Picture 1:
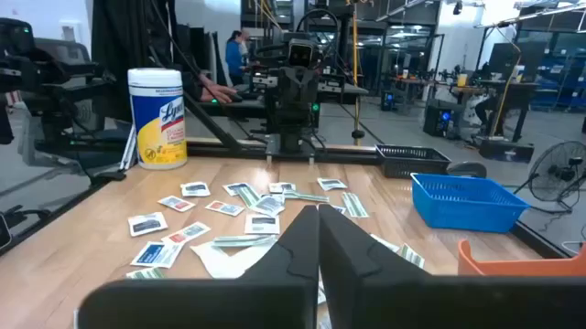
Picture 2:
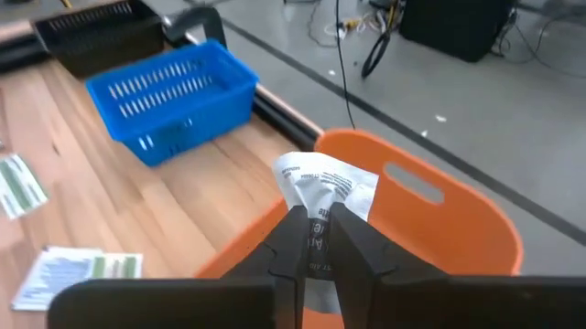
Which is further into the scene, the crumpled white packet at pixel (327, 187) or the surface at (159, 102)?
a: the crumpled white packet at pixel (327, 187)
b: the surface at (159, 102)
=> b
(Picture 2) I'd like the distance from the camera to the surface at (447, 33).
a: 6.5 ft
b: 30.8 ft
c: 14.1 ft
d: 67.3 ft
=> a
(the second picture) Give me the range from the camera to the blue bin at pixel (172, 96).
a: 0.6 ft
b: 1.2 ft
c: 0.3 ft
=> b
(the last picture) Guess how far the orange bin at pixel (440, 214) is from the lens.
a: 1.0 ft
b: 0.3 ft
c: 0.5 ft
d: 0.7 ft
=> d
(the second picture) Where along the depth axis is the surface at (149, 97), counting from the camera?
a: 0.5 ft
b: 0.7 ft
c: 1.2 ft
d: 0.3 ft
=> c
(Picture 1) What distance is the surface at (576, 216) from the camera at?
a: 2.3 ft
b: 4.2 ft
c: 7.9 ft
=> c
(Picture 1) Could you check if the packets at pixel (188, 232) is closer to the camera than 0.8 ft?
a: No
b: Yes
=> a
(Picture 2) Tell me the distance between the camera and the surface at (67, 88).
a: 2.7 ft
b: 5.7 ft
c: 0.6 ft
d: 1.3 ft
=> d
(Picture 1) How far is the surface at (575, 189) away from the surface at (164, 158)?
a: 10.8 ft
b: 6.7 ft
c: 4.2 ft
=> a
